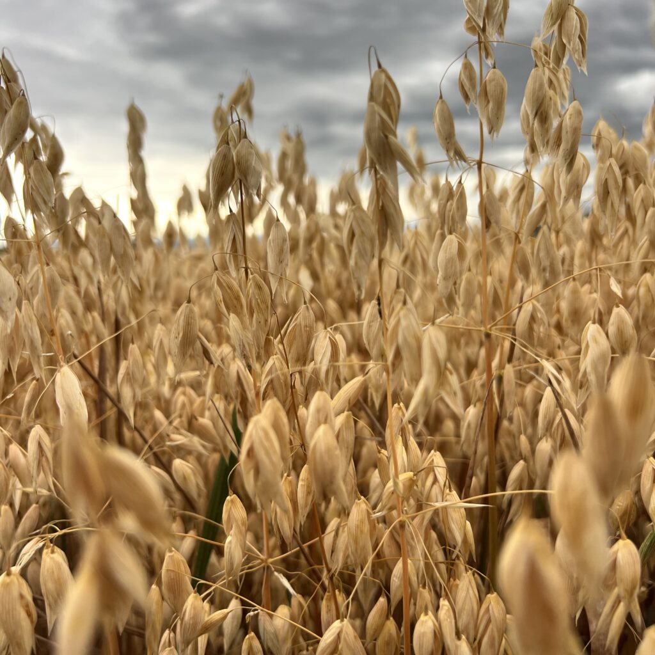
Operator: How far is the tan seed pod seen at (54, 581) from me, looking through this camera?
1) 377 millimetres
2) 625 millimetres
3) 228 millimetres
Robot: 3)
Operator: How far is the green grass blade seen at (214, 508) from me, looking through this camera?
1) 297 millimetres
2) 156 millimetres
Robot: 1)
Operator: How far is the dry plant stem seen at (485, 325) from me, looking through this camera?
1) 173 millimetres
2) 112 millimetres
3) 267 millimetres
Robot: 3)
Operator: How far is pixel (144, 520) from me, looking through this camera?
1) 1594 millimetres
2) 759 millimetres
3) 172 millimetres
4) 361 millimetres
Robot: 3)
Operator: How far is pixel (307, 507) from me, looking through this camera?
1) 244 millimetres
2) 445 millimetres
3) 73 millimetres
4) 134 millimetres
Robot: 1)
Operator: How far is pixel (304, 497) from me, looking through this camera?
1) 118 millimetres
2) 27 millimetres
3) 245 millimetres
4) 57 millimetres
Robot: 3)
